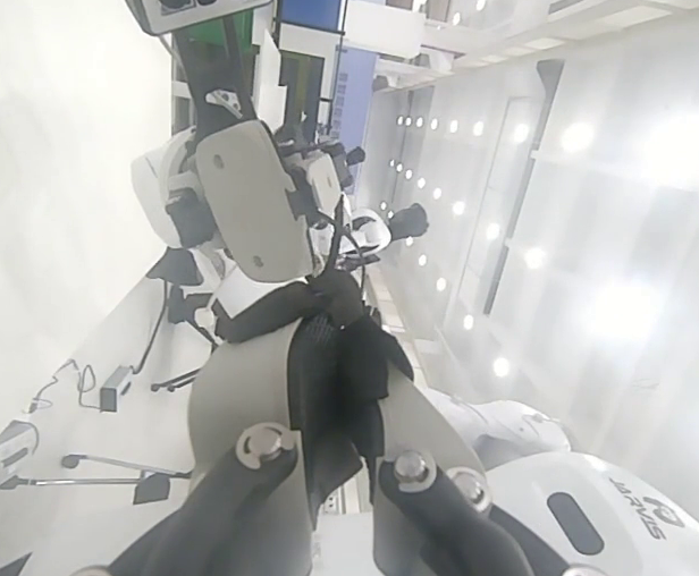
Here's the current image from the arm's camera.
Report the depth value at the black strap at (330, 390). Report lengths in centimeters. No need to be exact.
13 centimeters
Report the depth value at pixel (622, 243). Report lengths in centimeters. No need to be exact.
523 centimeters
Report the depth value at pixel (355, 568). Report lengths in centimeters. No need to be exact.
40 centimeters
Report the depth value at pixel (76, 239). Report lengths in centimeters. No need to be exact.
50 centimeters
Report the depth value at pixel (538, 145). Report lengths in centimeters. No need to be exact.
644 centimeters
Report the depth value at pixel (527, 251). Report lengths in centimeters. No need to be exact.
639 centimeters
